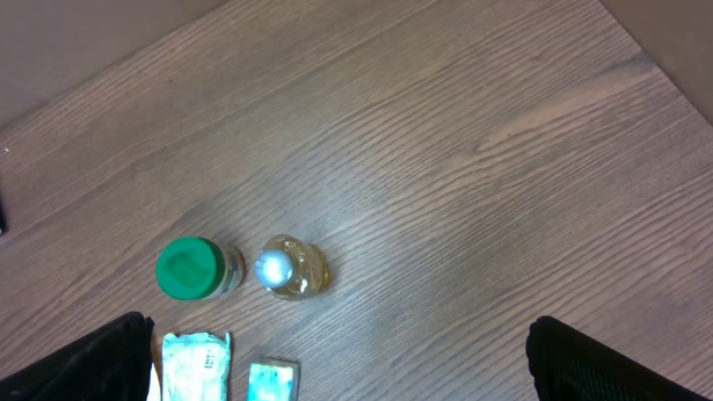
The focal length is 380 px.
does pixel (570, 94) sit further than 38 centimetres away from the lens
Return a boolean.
True

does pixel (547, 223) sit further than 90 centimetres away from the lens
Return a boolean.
False

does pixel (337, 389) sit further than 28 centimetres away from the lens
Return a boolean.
True

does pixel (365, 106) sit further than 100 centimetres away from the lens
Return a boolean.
False

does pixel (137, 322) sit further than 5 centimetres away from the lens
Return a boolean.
True

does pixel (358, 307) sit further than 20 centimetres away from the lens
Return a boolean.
True

